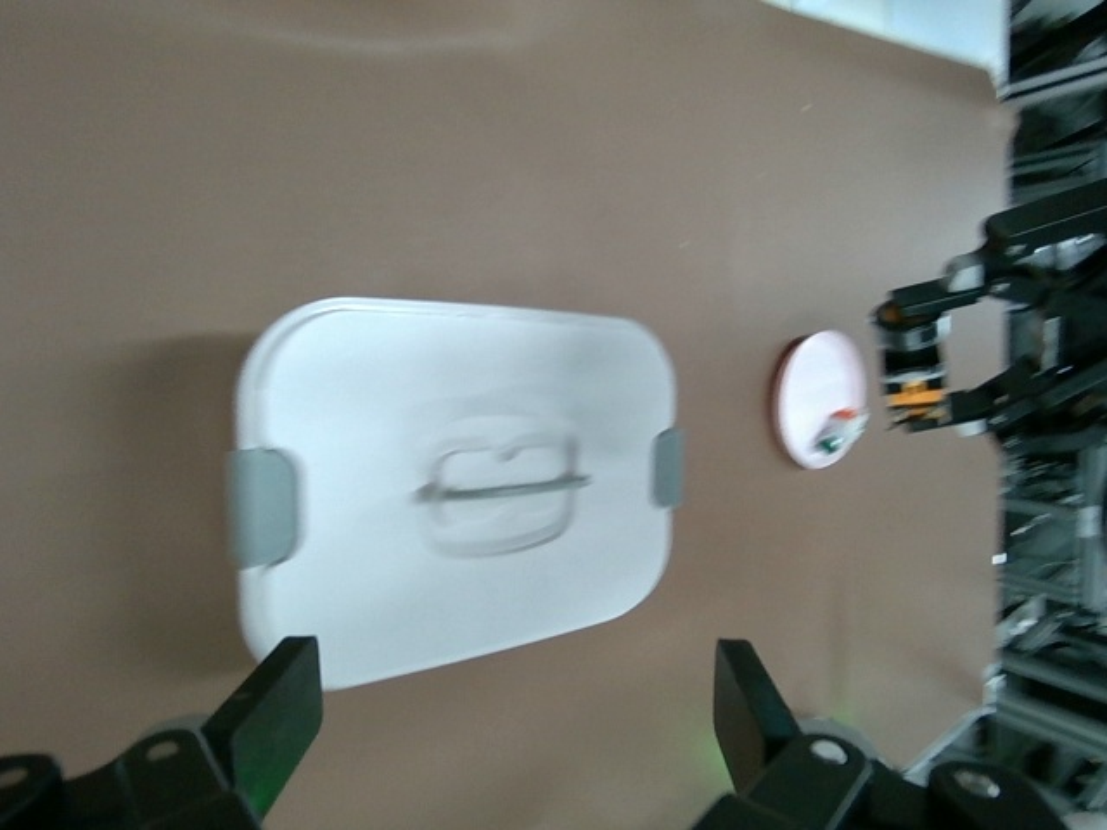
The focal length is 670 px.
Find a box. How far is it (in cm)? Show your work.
Pixel: (381, 398)
Opposite edges: (455, 303), (455, 661)
Size in the image = 661 − 303 = 358 px
True size ≈ 23.7 cm
Distance from the camera = focal length × true size / size in the image = 670 × 23.7 / 358 = 44.4 cm
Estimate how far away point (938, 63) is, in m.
1.030
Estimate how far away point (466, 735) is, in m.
0.636
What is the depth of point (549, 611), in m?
0.494
